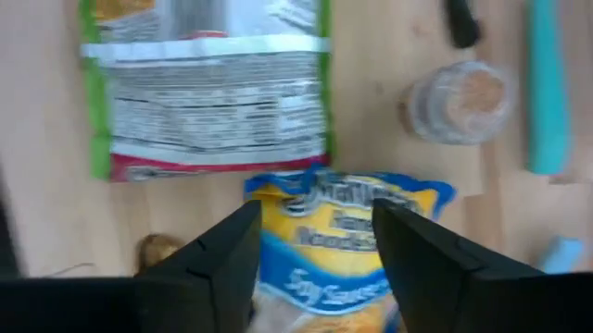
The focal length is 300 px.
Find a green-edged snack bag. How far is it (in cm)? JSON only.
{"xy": [208, 88], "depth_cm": 14.6}
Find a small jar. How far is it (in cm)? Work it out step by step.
Location: (460, 102)
Edge pixels: (460, 62), (460, 144)
Size in pixels = 144 − 62 = 82 px
Real size ≈ 3.8 cm
Distance = focal length × real size / size in pixels = 300 × 3.8 / 82 = 13.9 cm
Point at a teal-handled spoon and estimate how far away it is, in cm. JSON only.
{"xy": [547, 83], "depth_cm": 17.8}
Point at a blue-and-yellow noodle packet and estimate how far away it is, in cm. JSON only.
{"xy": [345, 235], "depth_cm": 13.8}
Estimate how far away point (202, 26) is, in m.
0.143
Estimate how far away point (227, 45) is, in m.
0.142
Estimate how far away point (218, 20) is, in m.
0.142
